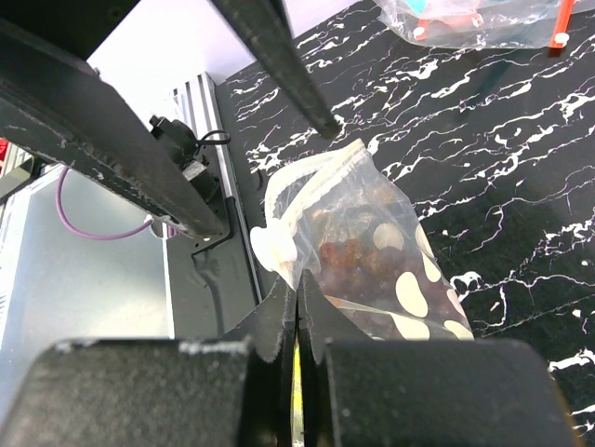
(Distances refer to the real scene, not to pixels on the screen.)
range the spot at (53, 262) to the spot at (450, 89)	70.4 cm.
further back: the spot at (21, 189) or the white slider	The spot at (21, 189).
